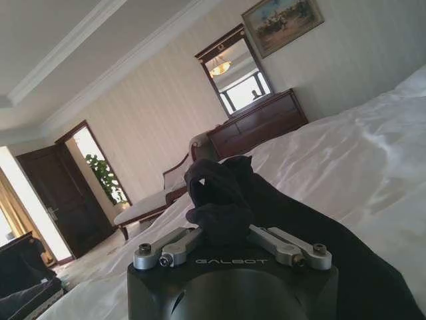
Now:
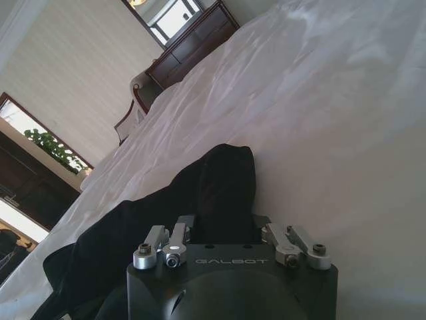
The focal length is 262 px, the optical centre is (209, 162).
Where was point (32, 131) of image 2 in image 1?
[93, 156]
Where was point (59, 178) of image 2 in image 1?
[98, 204]
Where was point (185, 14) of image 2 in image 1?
[254, 91]
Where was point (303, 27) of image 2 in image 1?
[384, 161]
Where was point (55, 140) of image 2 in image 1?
[108, 169]
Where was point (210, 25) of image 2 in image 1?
[277, 108]
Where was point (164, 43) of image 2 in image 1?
[230, 112]
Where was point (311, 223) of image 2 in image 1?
out of view
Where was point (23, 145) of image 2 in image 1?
[81, 166]
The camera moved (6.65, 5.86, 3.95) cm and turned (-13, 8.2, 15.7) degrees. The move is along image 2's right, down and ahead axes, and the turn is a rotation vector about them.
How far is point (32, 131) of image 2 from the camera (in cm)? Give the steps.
In image 1: (93, 156)
Lens distortion: small
With the camera's turn undone = (93, 156) rotated by (13, -8.2, -15.7) degrees = (37, 134)
Parallax in x = 37 - 32 = 5 px, too small to triangulate
Estimated depth ≈ 421.9 cm
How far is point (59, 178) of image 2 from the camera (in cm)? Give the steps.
In image 1: (98, 204)
Lens distortion: small
With the camera's turn undone = (98, 204) rotated by (13, -8.2, -15.7) degrees = (63, 181)
Parallax in x = 63 - 59 = 4 px, too small to triangulate
Estimated depth ≈ 462.5 cm
